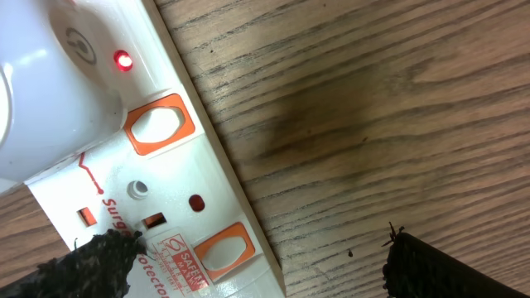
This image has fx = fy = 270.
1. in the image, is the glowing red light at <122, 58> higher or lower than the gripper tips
higher
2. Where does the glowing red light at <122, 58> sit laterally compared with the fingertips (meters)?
0.05 meters left
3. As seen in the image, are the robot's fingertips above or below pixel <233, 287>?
above
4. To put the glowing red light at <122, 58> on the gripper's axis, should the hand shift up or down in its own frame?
up
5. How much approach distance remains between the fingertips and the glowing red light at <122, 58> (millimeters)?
about 19 millimeters
